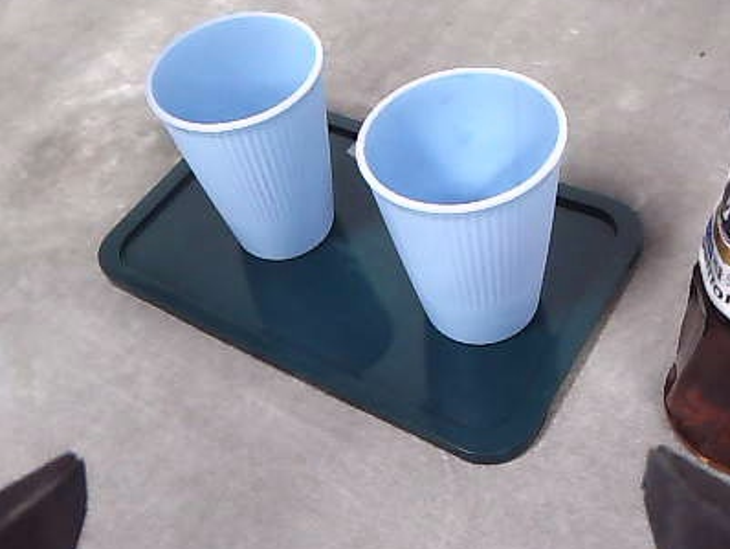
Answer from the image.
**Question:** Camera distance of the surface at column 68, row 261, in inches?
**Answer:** 19.0 inches

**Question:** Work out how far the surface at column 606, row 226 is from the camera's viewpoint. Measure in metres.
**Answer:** 0.430 metres

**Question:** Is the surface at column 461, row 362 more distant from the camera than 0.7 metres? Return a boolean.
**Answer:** false

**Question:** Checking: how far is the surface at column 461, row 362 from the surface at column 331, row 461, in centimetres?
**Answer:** 7.7 centimetres

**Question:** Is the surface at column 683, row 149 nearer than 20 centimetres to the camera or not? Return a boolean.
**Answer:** false

